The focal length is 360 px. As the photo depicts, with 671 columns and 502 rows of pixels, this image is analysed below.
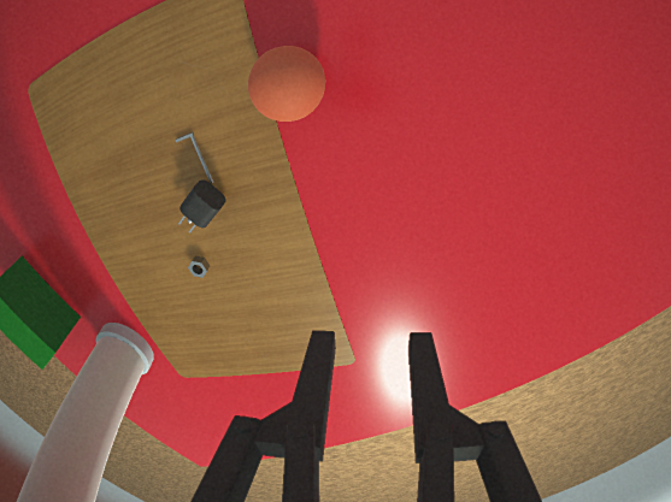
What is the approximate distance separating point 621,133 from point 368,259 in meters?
0.289

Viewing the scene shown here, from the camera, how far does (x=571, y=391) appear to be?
1724mm

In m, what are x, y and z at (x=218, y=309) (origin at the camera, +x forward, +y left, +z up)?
(0.408, 0.136, -0.069)

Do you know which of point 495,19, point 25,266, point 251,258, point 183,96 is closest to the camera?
point 495,19

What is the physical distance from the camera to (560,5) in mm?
211

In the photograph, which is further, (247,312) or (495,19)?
(247,312)

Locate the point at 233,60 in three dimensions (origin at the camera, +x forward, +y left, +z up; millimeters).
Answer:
(260, 86, 152)

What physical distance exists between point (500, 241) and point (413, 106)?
163mm

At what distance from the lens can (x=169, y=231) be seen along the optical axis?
0.353 metres

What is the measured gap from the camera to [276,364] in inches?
17.89

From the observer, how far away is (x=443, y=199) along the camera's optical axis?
319 mm

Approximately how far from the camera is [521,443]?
2.062 meters

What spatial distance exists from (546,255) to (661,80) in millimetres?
231

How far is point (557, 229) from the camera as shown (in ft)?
1.075

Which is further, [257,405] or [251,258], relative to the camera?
[257,405]

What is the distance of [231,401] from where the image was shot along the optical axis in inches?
20.39

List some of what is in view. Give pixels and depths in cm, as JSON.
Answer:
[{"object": "ball", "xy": [287, 83], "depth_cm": 21.9}, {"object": "nut", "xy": [195, 269], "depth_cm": 37.1}, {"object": "box", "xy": [30, 312], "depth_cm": 37.5}, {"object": "hex key", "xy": [198, 151], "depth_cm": 30.1}, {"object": "plug", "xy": [201, 204], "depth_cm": 30.0}]

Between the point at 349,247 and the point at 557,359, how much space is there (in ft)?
1.158
